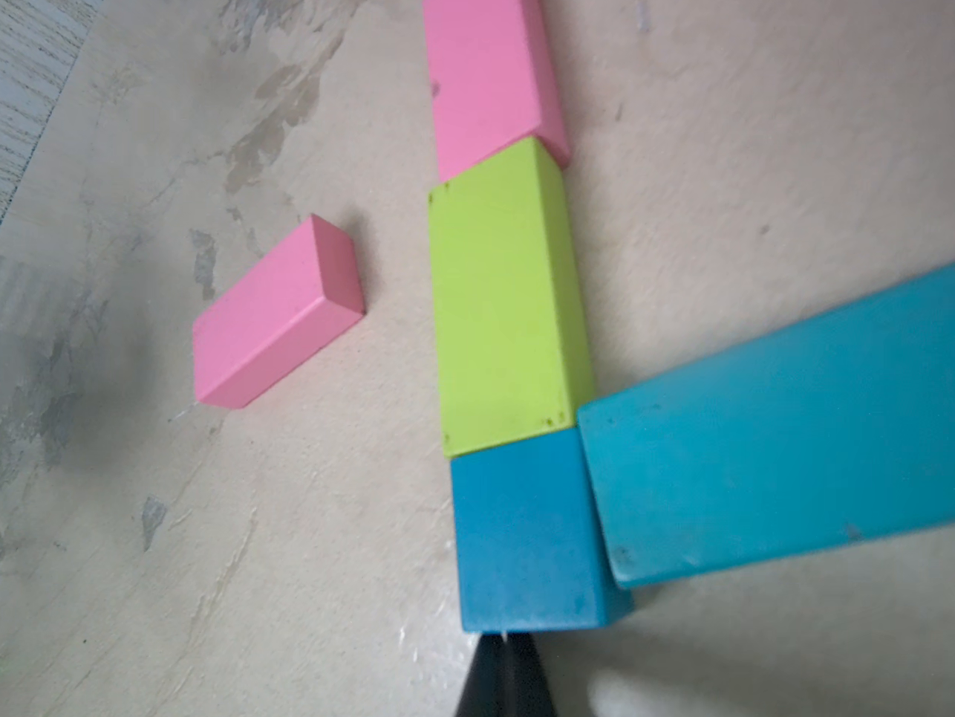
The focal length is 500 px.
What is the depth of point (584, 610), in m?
0.081
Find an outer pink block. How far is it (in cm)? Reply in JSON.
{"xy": [295, 301], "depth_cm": 14.0}
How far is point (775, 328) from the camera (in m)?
0.089
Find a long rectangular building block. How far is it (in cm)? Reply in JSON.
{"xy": [909, 412], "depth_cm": 6.6}
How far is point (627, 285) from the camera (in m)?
0.105
